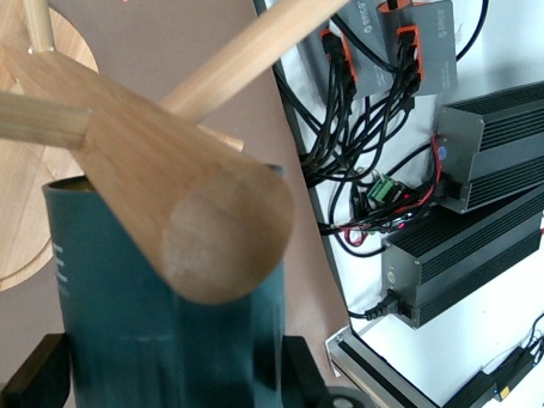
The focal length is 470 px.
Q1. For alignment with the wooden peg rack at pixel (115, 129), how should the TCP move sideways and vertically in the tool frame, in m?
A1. Relative to where the gripper currently aims, the wooden peg rack at pixel (115, 129) lies 0.010 metres left and 0.082 metres up.

